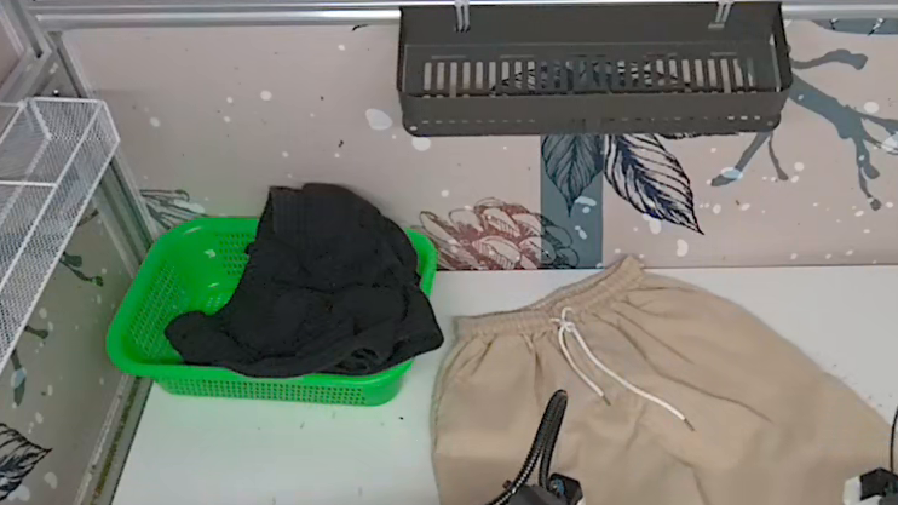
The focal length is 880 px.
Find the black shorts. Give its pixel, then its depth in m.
(329, 285), 1.142 m
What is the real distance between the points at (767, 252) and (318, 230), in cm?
61.9
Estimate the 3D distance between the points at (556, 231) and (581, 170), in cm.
10.2
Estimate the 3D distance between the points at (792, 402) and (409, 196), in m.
0.564
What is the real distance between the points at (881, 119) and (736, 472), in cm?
48.2
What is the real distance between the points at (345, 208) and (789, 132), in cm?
56.4
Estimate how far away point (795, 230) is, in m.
1.225
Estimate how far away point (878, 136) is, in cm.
111.2
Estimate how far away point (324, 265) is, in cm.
113.9
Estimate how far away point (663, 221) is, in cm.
121.5
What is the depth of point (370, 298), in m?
1.093
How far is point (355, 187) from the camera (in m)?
1.155
